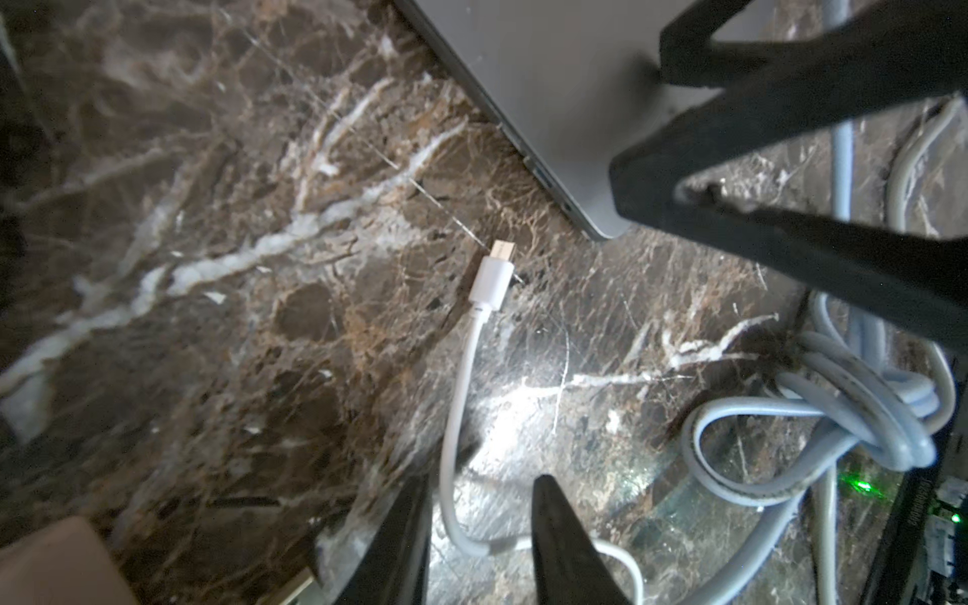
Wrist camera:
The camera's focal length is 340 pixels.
Question: Looking through the gripper camera, what's the vertical distance between the gripper's aim line and the silver laptop at <556, 64> (millimeters)?
Answer: 103 mm up

Question: What lateral offset separates the silver laptop at <556, 64> from the gripper's fingertips (millimeters)?
Answer: 25 mm to the right

Question: What is the remaining forward travel for the fingers to reach the silver laptop at <556, 64> (millimeters)?
Answer: 70 mm

